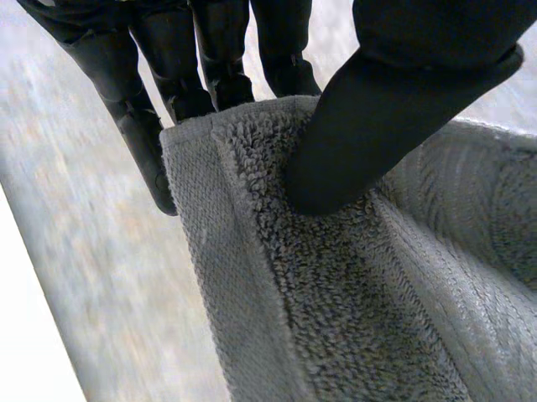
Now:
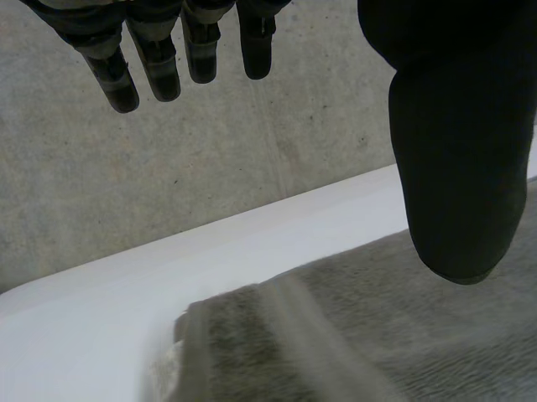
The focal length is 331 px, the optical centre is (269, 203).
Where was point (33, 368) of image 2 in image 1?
out of view
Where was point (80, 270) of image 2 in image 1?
out of view
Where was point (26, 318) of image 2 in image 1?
out of view
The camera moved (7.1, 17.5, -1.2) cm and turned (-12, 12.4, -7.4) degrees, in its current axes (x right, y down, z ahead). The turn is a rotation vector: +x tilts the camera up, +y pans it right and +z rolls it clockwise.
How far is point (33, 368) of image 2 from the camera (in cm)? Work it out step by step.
Match in image 1: out of view, so can't triangulate
Depth by eye ~ 33.9 cm
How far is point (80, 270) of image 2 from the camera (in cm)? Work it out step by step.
Match in image 1: out of view, so can't triangulate
Depth by eye ~ 58.3 cm
